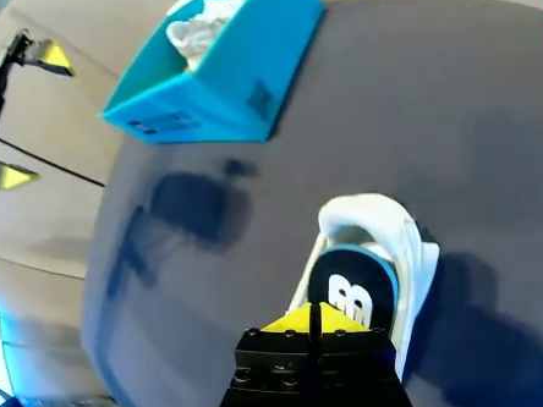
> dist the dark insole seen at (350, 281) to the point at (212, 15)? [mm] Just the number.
486
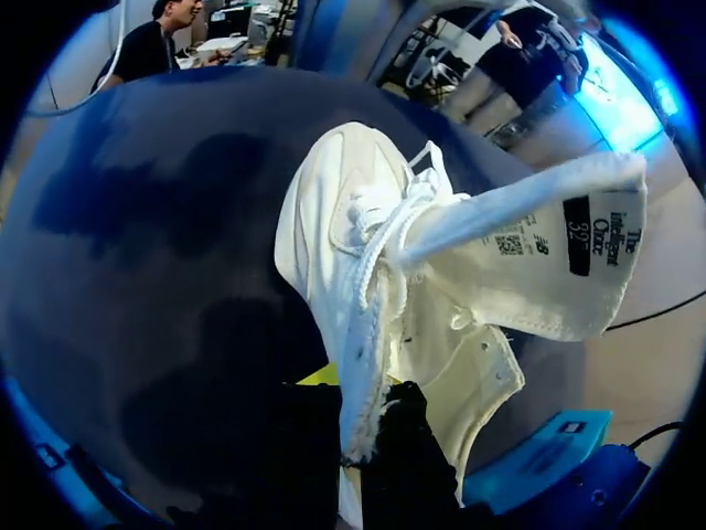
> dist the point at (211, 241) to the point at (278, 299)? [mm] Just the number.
85
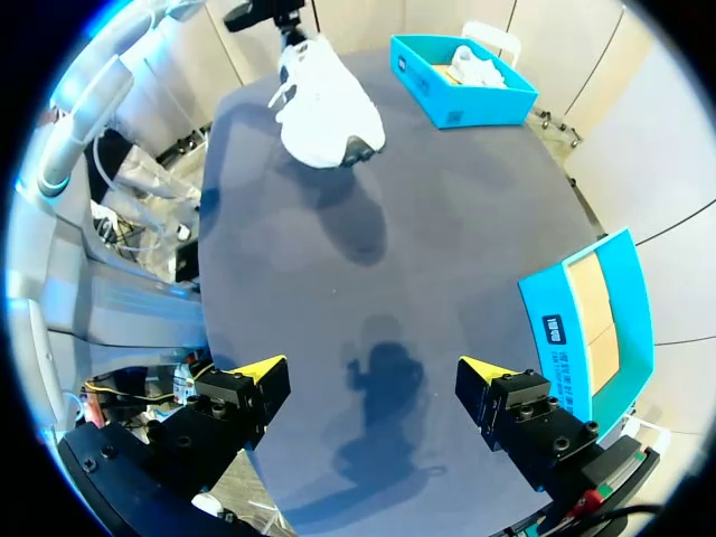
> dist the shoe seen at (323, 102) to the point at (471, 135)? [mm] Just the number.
462
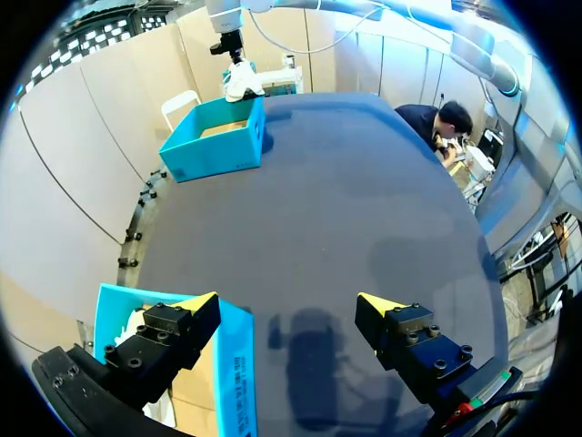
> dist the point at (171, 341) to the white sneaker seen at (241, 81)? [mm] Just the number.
572
